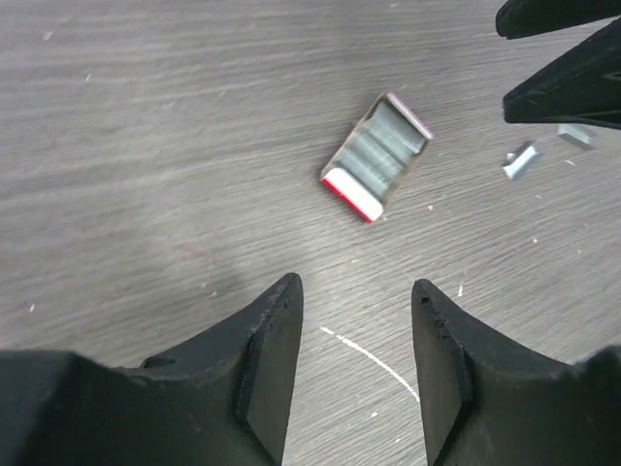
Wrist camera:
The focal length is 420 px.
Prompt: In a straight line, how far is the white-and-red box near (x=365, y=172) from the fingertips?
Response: Distance from the claw tips to the white-and-red box near (x=365, y=172) is estimated at 108 mm.

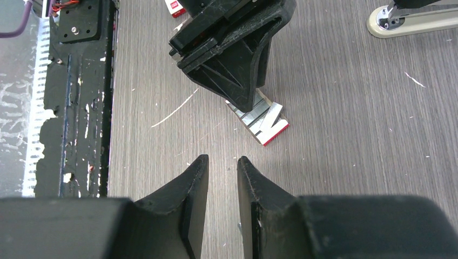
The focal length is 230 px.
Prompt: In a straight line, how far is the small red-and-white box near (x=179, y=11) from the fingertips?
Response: Distance from the claw tips to the small red-and-white box near (x=179, y=11) is estimated at 256 mm.

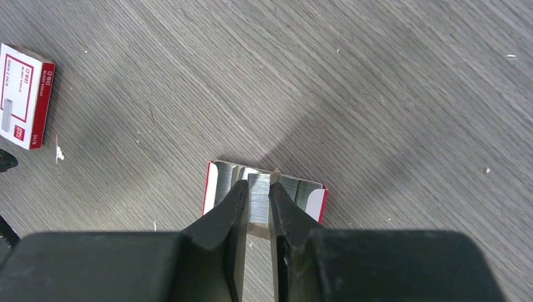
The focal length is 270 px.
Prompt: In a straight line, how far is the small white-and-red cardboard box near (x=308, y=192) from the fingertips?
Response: Distance from the claw tips to the small white-and-red cardboard box near (x=308, y=192) is estimated at 29 mm.

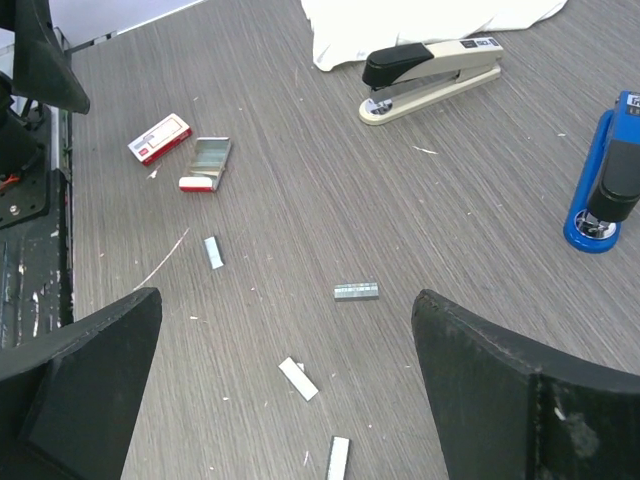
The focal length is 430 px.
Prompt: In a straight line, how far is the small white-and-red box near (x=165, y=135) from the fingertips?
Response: Distance from the claw tips to the small white-and-red box near (x=165, y=135) is estimated at 402 mm.

